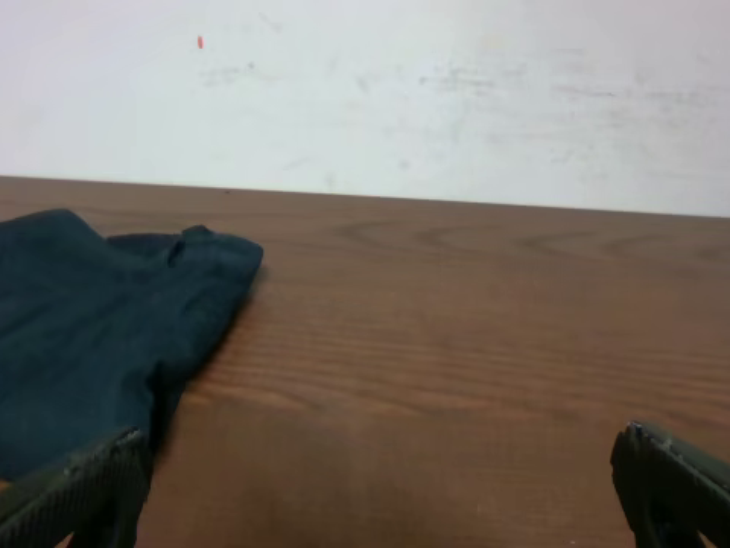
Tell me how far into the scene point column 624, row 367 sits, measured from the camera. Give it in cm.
36.1
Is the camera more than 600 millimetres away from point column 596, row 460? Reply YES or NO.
NO
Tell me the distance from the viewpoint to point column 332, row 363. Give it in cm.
35.5
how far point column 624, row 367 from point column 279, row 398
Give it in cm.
25.3
